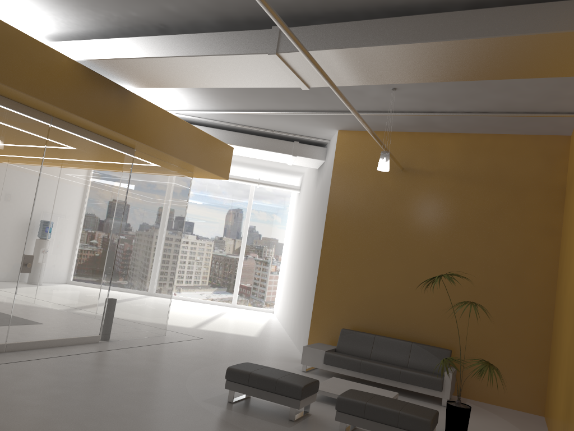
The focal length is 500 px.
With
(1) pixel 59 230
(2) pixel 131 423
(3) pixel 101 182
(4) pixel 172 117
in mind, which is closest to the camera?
(2) pixel 131 423

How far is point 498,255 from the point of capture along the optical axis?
832 cm

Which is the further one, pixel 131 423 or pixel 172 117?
pixel 172 117

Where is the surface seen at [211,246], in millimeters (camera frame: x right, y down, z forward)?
(-2657, 1069, 17391)

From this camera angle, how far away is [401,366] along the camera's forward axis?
26.0ft

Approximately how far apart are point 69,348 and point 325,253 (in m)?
4.70

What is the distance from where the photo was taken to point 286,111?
9110 mm

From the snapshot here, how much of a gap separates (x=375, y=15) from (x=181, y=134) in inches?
179

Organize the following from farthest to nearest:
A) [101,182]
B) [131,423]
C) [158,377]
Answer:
[101,182] → [158,377] → [131,423]

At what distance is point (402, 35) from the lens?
16.3ft

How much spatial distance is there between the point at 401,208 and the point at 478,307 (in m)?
2.14

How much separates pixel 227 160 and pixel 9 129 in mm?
4531

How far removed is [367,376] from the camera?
7869mm

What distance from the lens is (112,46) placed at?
21.6ft

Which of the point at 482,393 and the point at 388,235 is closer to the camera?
the point at 482,393

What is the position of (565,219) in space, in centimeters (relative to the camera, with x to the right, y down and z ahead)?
(424, 6, 756)

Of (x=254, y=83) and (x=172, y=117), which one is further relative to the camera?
(x=172, y=117)

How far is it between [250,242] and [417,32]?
1319cm

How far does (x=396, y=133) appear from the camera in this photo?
9.36 m

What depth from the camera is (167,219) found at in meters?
9.50

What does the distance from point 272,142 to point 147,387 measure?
20.4 feet

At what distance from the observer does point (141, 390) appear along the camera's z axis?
5891 mm

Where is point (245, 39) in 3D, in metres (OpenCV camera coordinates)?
(-0.47, -2.03, 5.73)
